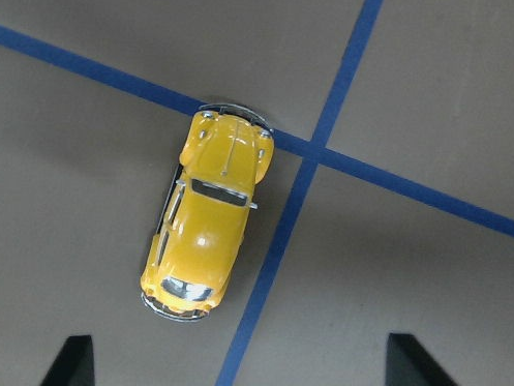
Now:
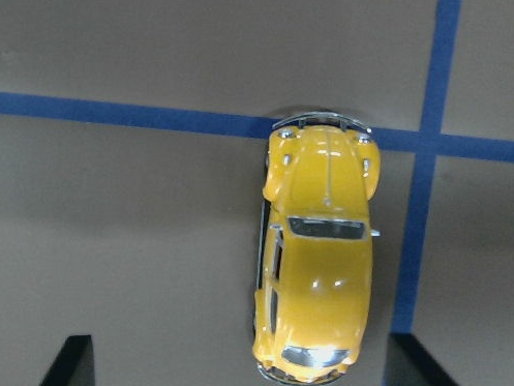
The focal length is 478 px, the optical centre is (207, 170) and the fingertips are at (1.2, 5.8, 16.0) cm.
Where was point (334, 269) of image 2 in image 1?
[216, 224]
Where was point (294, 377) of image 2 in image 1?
[168, 307]
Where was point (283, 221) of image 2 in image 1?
[188, 180]
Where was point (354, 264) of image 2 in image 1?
[232, 224]
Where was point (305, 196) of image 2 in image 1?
[209, 165]
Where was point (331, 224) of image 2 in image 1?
[223, 191]
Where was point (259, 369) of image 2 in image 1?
[141, 298]
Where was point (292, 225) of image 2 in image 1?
[193, 184]
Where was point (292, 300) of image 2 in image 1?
[179, 242]
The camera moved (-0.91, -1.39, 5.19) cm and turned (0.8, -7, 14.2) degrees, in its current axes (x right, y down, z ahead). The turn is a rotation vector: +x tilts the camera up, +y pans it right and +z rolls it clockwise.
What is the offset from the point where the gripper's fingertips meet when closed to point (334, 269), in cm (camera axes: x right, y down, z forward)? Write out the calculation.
In image 1: (216, 224)
Lens distortion: small
Corrected for the turn = (216, 224) rotated by (-0.8, 7, -14.2) degrees = (288, 220)
Disparity in y = 220 − 269 = -49 px
Pixels from centre = 220 − 170 = 50 px
Depth = (focal length × move down − pixels from centre × move ahead) ÷ disparity = (478 × (-1.39) − 50 × 5.19) ÷ (-49) = (-664.42 − 259.5) ÷ (-49) = -923.92 ÷ (-49) = 18.9 cm
Right of the camera = (x − centre x) × depth ÷ focal length = (334 − 207) × 18.9 ÷ 478 = 5.0 cm
Down from the camera = (y − centre y) × depth ÷ focal length = (269 − 170) × 18.9 ÷ 478 = 3.9 cm
From the fingertips = (right, down, depth) − fingertips = (5.0, 3.9, 18.9) − (1.2, 5.8, 16.0) = (3.8, -1.9, 2.9) cm
Between the fingers? no
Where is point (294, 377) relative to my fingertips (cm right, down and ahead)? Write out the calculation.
In image 1: (168, 307)
Lens distortion: small
Corrected for the turn = (168, 307) rotated by (-0.8, 7, -14.2) degrees = (262, 313)
Disparity in y = 313 − 377 = -64 px
Pixels from centre = 313 − 170 = 143 px
Depth = (focal length × move down − pixels from centre × move ahead) ÷ disparity = (478 × (-1.39) − 143 × 5.19) ÷ (-64) = (-664.42 − 742.17) ÷ (-64) = -1406.59 ÷ (-64) = 22.0 cm
Right of the camera = (x − centre x) × depth ÷ focal length = (294 − 207) × 22.0 ÷ 478 = 4.0 cm
Down from the camera = (y − centre y) × depth ÷ focal length = (377 − 170) × 22.0 ÷ 478 = 9.5 cm
From the fingertips = (right, down, depth) − fingertips = (4.0, 9.5, 22.0) − (1.2, 5.8, 16.0) = (2.8, 3.7, 6.0) cm
Between the fingers? no
